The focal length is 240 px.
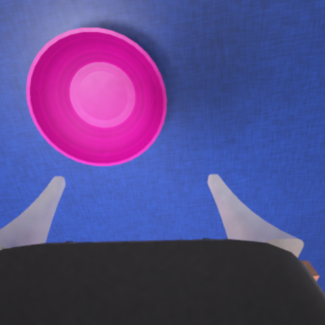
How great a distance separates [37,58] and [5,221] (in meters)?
0.255

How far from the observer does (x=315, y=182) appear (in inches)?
13.70

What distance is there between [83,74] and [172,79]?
95 mm

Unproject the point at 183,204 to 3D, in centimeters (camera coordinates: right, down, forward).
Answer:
(3.0, 6.0, 34.9)

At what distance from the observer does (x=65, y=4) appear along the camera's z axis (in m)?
0.220

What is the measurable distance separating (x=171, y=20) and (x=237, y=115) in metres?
0.127

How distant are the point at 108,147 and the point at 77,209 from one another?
122 millimetres

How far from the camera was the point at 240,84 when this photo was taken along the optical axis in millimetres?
272

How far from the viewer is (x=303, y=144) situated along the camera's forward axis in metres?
0.317

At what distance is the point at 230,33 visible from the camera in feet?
0.808

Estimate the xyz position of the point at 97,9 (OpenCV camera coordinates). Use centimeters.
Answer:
(-6.2, -14.5, 22.4)

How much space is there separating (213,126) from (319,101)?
122 millimetres

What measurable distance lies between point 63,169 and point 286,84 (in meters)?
0.283

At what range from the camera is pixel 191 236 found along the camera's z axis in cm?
38.2

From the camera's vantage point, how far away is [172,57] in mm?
252

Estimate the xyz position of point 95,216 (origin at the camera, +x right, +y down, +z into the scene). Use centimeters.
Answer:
(-9.8, 7.9, 34.8)

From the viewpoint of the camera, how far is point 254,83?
27.3cm

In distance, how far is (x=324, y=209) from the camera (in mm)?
375
